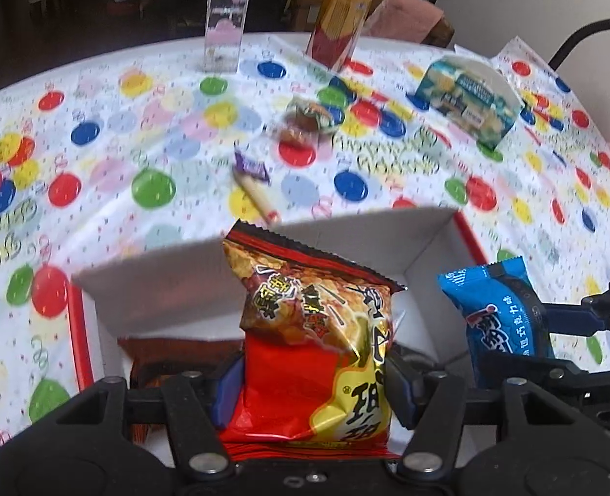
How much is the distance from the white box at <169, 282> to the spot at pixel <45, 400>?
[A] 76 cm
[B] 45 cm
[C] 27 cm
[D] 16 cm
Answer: D
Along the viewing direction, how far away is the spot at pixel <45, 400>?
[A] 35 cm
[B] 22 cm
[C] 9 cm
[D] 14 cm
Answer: B
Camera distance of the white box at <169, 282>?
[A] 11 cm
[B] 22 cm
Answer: B
